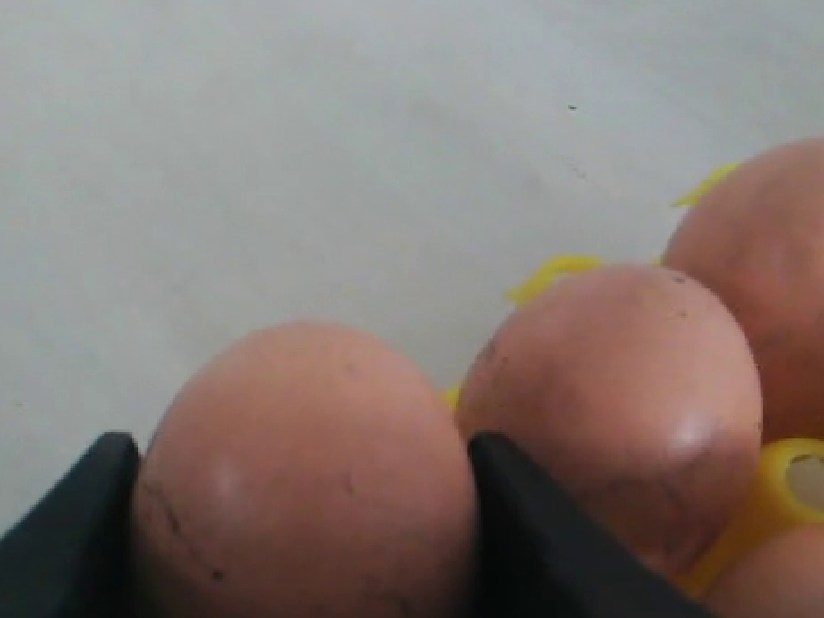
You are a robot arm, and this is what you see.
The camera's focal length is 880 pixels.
The side offset from the fingertips to the yellow tray at (776, 501) works out to 65 millimeters right.
From the fingertips, the distance to the brown egg at (304, 542) comes to 34 millimeters.
The yellow tray at (776, 501) lies at roughly 122 millimeters from the camera.
